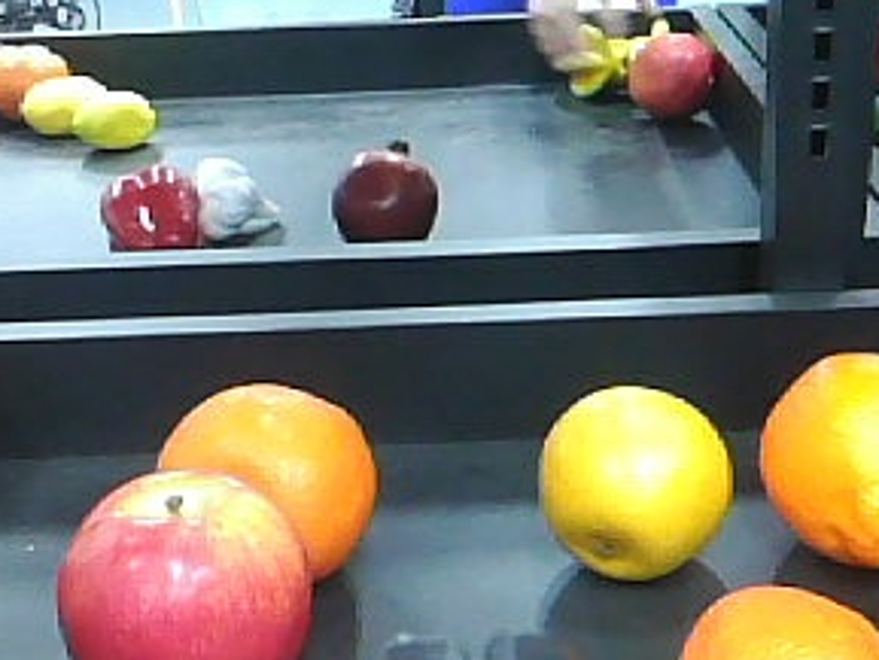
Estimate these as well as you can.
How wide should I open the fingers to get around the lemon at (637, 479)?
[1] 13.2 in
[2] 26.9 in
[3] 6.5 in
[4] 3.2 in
4
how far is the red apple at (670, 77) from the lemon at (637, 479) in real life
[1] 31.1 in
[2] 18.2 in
1
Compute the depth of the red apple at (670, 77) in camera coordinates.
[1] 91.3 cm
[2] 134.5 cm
2
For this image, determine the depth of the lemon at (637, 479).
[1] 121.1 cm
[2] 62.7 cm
2
